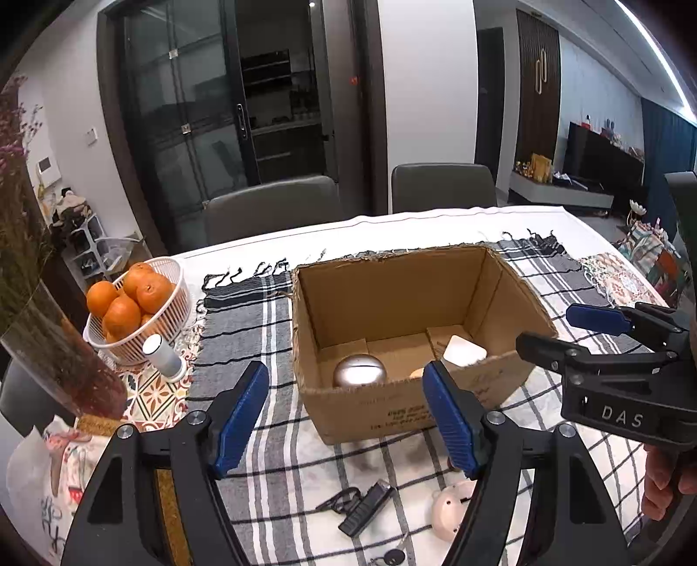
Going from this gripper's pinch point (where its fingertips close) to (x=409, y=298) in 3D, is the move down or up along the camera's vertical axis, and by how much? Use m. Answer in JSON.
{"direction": "up", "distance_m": 0.032}

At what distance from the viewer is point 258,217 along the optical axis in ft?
2.148

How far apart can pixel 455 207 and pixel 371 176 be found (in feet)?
2.974

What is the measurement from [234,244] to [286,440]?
51.5 cm

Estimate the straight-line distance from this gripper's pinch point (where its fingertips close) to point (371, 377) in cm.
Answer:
18.3

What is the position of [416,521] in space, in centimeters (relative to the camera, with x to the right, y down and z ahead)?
(7.5, 23.7, 20.0)

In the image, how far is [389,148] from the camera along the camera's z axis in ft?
4.294

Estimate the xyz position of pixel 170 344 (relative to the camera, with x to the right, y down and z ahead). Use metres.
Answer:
(-0.316, 0.088, 0.405)

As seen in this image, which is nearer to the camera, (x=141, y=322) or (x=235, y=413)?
(x=235, y=413)

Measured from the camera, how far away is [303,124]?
2043 millimetres

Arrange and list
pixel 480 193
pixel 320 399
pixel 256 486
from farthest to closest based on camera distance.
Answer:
pixel 480 193 → pixel 256 486 → pixel 320 399

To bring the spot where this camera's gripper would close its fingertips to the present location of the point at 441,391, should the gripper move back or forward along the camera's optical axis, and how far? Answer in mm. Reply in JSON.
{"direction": "back", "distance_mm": 38}

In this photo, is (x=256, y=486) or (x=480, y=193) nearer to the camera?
(x=256, y=486)

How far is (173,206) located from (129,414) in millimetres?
1522

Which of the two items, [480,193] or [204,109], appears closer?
[480,193]

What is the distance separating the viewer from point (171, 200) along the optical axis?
4.436ft

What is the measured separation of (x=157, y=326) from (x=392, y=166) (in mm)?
1413

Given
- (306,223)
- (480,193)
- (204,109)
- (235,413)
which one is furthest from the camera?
(204,109)

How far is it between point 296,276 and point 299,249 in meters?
0.337

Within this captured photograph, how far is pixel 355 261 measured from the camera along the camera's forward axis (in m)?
0.280

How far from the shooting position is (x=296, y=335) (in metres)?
0.211

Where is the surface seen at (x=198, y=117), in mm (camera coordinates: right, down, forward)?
(-808, -983, 1063)

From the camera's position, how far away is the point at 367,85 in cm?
109.3

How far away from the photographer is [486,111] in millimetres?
2287

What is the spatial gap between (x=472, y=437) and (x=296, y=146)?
8.541ft

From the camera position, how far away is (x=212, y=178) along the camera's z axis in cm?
133.6

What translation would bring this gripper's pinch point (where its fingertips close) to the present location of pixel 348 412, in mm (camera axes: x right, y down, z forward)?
(3, 58, 70)
